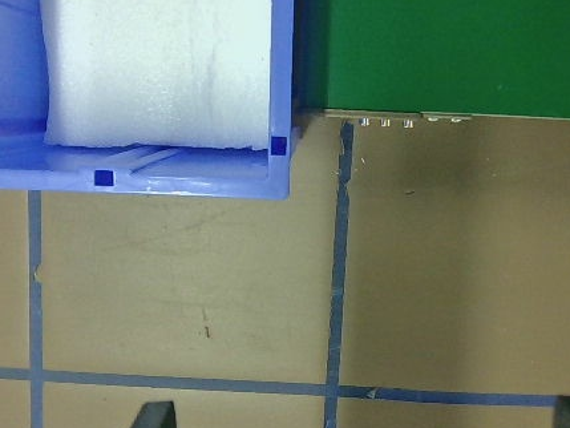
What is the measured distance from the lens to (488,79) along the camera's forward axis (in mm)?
379

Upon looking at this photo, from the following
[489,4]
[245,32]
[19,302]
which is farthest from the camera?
[19,302]

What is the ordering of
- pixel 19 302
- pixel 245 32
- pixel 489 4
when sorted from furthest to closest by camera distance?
pixel 19 302 → pixel 245 32 → pixel 489 4

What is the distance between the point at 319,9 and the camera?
1.242 feet

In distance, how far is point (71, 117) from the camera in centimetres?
44.0

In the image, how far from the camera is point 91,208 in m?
0.487

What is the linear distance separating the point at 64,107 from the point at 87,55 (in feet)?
0.131

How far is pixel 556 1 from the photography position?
37.0 centimetres

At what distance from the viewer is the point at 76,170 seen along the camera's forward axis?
34.4 cm

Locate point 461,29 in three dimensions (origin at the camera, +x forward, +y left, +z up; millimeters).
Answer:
(376, -110, 115)

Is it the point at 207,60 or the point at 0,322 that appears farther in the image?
the point at 0,322

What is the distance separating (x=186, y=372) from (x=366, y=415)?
0.489 ft

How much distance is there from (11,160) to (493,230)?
34.2 centimetres

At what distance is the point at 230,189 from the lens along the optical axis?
0.335 m

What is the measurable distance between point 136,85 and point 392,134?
0.191 m

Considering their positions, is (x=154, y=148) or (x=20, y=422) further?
(x=20, y=422)

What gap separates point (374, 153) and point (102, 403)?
0.298 m

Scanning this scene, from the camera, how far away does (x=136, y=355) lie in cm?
50.6

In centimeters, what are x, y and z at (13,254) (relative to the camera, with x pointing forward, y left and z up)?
(49.7, 21.3, -3.2)

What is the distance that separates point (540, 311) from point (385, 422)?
0.498 ft

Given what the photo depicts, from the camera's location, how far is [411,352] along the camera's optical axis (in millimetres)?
492

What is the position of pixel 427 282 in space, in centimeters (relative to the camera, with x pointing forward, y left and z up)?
(48.1, -11.2, -5.4)

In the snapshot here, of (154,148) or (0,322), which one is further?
(0,322)
